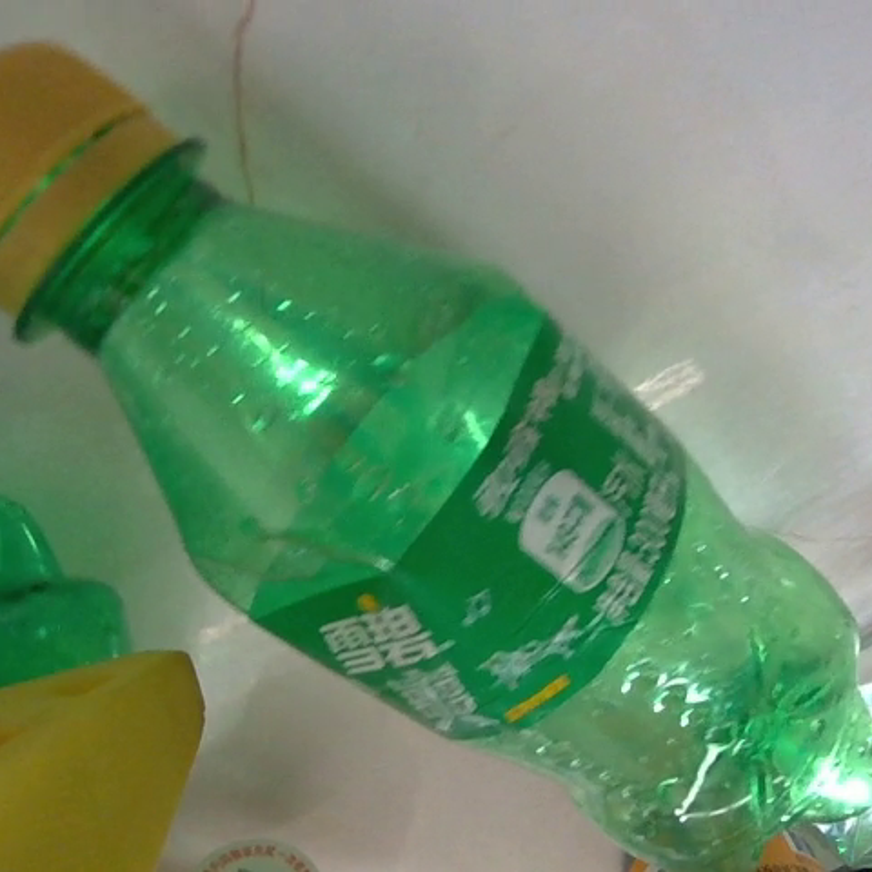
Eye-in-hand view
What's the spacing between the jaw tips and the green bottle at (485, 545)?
About 2.6 centimeters from the green bottle at (485, 545).
